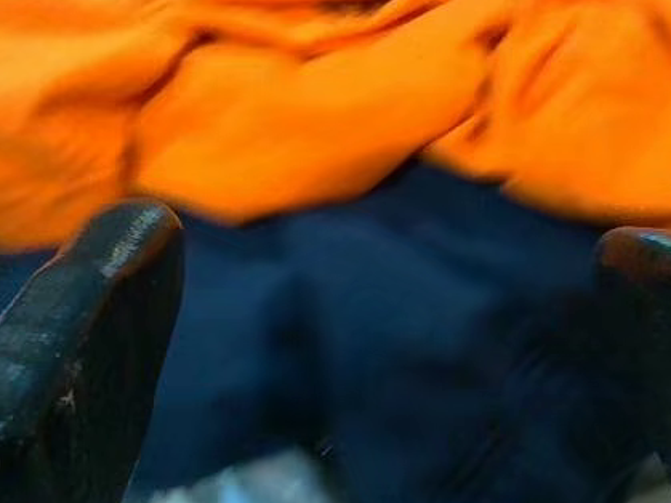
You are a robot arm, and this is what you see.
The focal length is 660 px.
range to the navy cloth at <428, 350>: 5.9 inches.
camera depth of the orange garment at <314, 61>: 7.7 inches.
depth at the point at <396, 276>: 6.1 inches.
